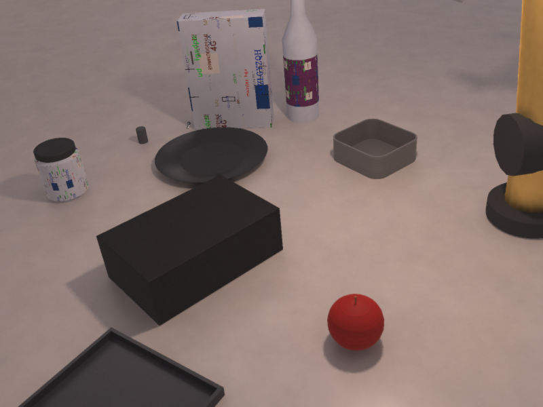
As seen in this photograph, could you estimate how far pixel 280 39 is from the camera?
1.855 meters

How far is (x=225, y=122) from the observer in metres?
1.335

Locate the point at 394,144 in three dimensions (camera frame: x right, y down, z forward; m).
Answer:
(0.255, -0.122, 1.207)

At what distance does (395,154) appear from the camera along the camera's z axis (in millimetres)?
1104

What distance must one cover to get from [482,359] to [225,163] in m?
0.655

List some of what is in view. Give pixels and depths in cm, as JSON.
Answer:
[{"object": "box", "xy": [227, 68], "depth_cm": 126.1}, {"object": "cylinder", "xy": [142, 135], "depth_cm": 130.1}, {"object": "tray", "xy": [375, 144], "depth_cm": 122.2}, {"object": "plate", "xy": [210, 154], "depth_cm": 123.9}]

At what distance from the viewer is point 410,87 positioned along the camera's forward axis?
145.7 centimetres

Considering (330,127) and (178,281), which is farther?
(330,127)

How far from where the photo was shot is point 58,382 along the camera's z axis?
0.751 metres

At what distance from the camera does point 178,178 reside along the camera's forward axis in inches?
44.87

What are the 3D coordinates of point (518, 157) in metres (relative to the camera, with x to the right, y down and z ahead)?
(0.368, -0.069, 0.867)

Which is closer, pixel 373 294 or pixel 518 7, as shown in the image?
pixel 373 294

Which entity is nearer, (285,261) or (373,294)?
(373,294)

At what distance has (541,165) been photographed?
867 mm

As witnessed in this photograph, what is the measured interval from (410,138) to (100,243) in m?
0.636

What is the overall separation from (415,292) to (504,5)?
149.8 cm

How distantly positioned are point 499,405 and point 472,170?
538 millimetres

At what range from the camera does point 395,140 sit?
119.8 centimetres
